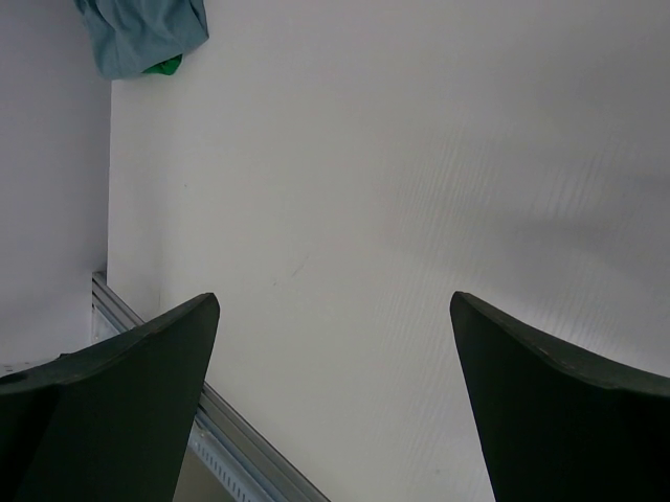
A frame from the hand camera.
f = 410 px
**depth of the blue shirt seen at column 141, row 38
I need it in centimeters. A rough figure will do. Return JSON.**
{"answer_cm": 51}

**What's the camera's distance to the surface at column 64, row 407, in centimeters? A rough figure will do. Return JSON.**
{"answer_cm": 7}

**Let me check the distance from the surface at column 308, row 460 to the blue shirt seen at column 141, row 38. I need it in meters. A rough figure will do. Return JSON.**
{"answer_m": 0.55}

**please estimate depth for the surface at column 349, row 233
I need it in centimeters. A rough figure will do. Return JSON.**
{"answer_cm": 38}

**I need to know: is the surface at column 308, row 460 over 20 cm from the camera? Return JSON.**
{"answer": true}

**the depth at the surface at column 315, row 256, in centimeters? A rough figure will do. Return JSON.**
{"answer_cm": 41}

